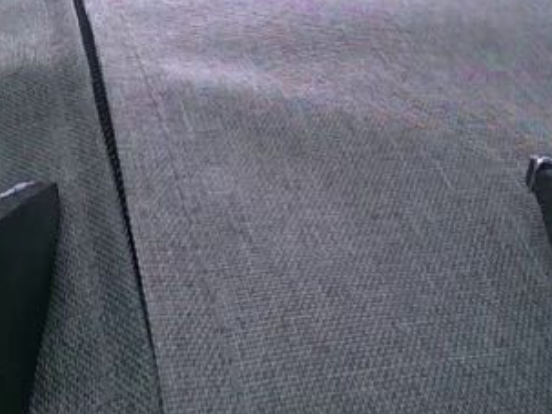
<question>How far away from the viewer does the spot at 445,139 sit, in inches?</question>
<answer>4.7</answer>
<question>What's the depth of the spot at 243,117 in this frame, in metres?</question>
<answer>0.116</answer>
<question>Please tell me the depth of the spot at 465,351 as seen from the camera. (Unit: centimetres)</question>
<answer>9.1</answer>
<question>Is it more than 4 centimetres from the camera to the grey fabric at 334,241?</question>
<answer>Yep</answer>
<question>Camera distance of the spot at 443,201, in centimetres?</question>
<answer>10.9</answer>
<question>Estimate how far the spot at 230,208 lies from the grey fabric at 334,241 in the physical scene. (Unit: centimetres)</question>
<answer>1.5</answer>
